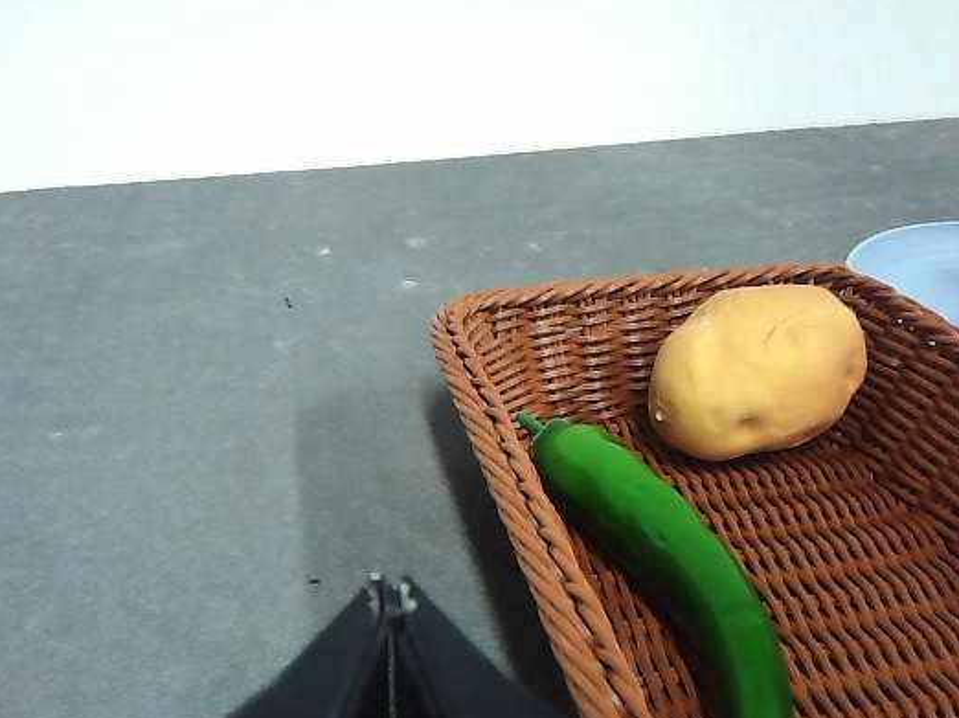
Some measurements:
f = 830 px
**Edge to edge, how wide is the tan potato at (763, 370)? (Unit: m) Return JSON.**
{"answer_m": 0.082}

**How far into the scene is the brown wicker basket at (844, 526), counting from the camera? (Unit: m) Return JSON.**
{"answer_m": 0.301}

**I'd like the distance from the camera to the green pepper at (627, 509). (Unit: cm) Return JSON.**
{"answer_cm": 27.2}

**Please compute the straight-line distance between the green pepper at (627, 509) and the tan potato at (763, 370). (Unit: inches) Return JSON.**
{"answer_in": 3.1}

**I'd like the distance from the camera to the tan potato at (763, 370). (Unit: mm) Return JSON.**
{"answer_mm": 299}

